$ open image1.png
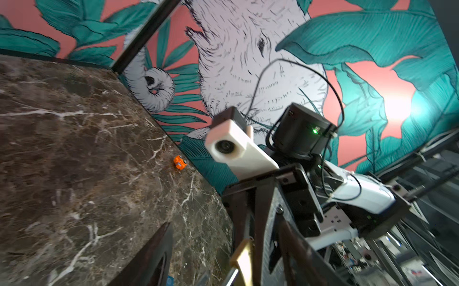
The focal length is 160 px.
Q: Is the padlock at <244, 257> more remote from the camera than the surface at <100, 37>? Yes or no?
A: no
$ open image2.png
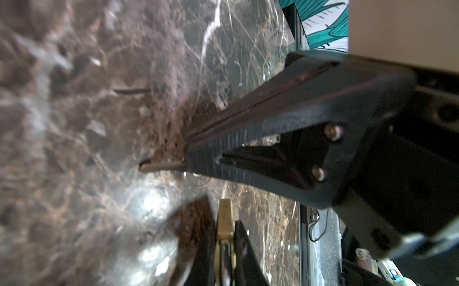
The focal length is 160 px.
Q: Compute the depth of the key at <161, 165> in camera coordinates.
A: 7.7 cm
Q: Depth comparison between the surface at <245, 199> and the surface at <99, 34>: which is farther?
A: the surface at <245, 199>
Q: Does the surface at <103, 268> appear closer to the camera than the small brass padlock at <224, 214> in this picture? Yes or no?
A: yes
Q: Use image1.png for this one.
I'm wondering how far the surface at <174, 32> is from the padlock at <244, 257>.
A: 70.8 cm
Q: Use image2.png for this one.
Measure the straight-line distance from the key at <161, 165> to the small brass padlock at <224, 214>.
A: 4.2 cm
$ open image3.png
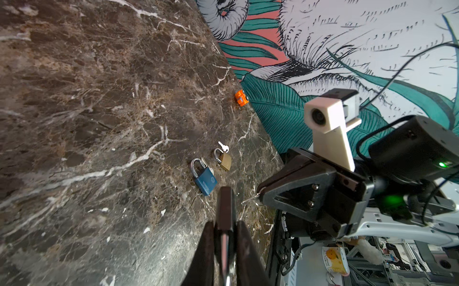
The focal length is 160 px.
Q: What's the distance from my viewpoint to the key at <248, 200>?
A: 38.0 cm
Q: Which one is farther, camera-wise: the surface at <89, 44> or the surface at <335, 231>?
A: the surface at <89, 44>
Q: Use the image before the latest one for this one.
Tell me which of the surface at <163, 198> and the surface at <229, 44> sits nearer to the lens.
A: the surface at <163, 198>
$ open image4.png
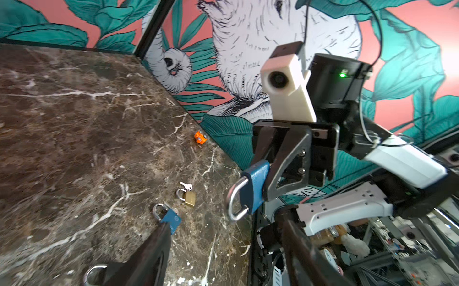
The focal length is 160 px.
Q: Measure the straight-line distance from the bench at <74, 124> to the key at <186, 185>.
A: 26.7 cm
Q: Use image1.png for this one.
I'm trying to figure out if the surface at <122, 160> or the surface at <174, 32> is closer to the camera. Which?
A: the surface at <122, 160>
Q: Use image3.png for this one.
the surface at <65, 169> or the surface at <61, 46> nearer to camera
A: the surface at <65, 169>
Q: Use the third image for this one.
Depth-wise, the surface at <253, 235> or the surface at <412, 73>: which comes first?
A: the surface at <253, 235>
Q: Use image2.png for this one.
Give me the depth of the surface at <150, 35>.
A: 8.3 cm
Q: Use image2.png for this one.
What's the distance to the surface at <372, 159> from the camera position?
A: 7.2 cm
